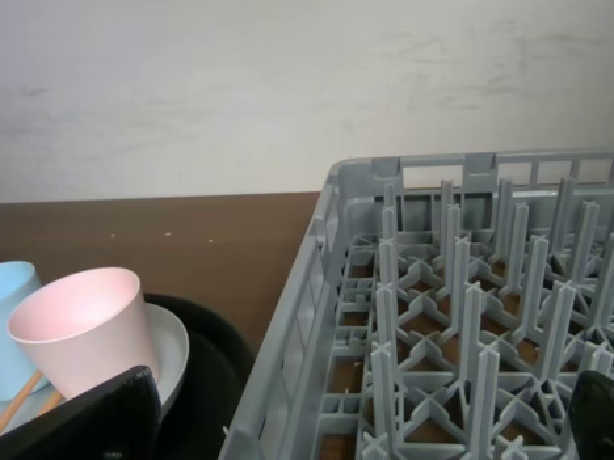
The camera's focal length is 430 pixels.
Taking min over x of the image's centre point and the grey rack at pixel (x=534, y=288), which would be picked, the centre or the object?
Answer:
the centre
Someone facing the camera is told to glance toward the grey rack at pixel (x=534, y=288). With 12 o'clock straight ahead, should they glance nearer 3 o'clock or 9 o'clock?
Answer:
9 o'clock
